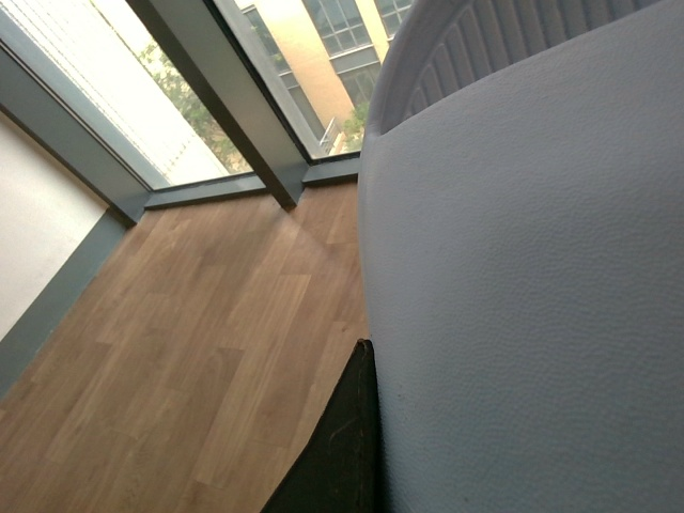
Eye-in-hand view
> Can you see whether point column 320, row 269 or point column 446, row 127 is farther from the camera?
point column 320, row 269
> In this picture, how far from the camera is point column 525, row 268 in metres? No need to be exact. Number only.
0.07
> Find which of point column 515, row 394 and point column 283, row 388 lies farther from the camera.
point column 283, row 388
> How far from the camera would you say point column 639, row 404 is in metres? No need to be exact. Number only.
0.06
> please estimate depth for point column 555, row 394
I need it in metres. No need to be exact. Number only.
0.06
